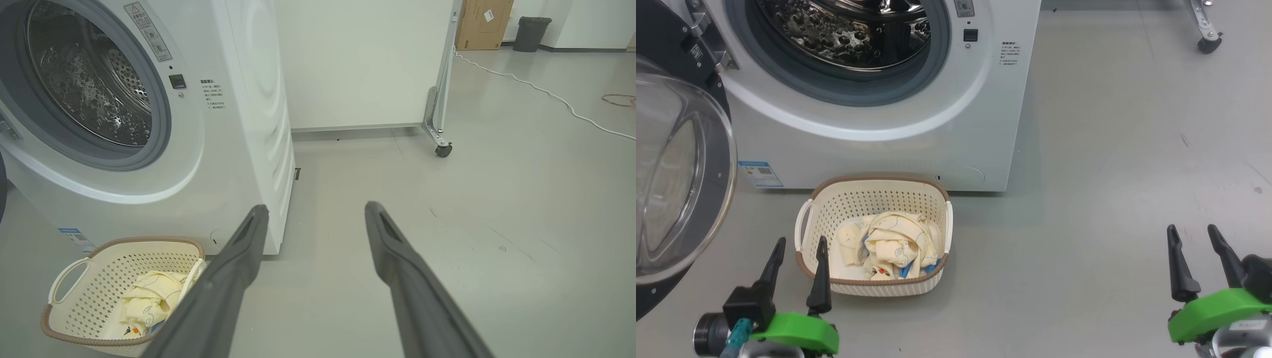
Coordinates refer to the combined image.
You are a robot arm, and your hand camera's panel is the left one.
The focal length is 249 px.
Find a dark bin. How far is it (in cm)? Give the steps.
Position in the image: (532, 34)
Opposite edges: (518, 30), (542, 37)
Span in the image = sqrt((542 - 518)^2 + (37 - 30)^2) = 25 px
Real span ≈ 23.9 cm
Depth = focal length * real span / span in the image = 249 * 23.9 / 25 = 238.0 cm
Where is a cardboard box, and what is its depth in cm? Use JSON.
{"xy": [484, 24], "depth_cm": 230.6}
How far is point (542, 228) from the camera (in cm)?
65.5
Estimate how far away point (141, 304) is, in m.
0.468
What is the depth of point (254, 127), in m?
0.461
